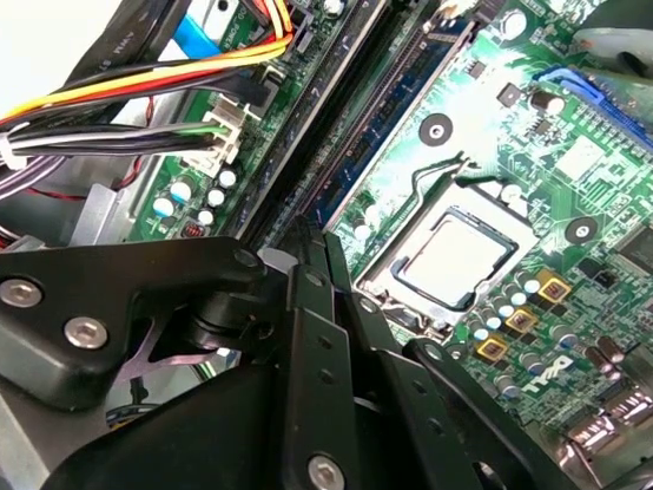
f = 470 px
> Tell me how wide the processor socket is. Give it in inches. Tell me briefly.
2.2 in wide.
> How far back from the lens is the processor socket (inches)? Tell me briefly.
Its depth is about 7.2 in.
